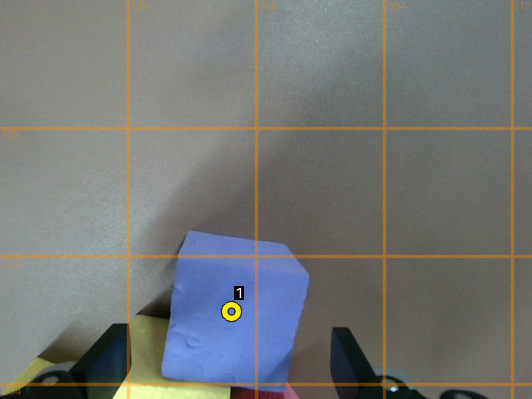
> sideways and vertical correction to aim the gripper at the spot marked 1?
0.1 cm to the right; 2.0 cm up
